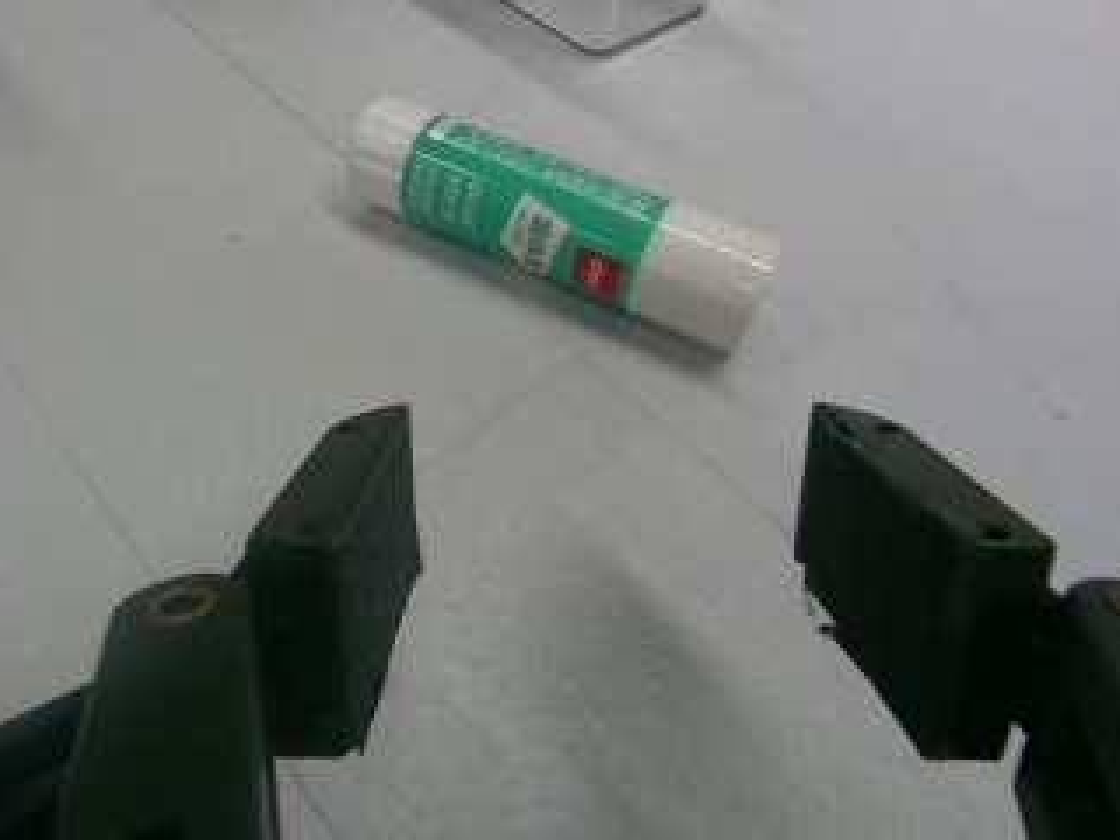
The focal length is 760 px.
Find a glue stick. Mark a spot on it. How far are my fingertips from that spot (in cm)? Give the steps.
Where the fingertips would meet: pixel (601, 463), depth ≈ 11.2 cm
Glue stick: pixel (621, 243), depth ≈ 15.6 cm
Forward = object depth − fingertip depth = 15.6 − 11.2 = 4.4 cm
Right of the fingertips ≈ 0.8 cm
Down from the fingertips ≈ -4.2 cm
Straight-line distance = √(forward² + right² + down²) = √(4.4² + 0.8² + (-4.2)²) = 6.1 cm
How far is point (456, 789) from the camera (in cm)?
11.8
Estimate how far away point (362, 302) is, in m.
0.17
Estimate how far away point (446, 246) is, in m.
0.18
